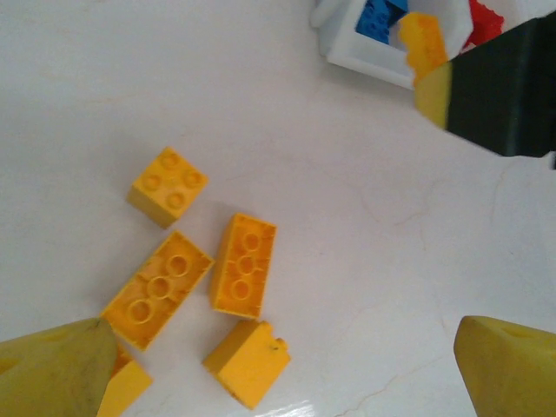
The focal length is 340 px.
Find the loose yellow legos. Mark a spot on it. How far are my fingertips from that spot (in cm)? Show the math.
Where the fingertips would meet: at (284, 335), depth ≈ 9.4 cm
Loose yellow legos: at (243, 265), depth ≈ 22.7 cm
Ahead = object depth - fingertip depth = 22.7 - 9.4 = 13.3 cm
Right of the fingertips ≈ -2.5 cm
Down from the fingertips ≈ 0.3 cm
Straight-line distance = √(ahead² + right² + down²) = √(13.3² + (-2.5)² + 0.3²) = 13.5 cm
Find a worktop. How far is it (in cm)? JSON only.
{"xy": [365, 217], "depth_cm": 31.0}
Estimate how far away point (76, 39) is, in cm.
22.1
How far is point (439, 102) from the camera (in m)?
0.185
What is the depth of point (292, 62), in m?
0.307
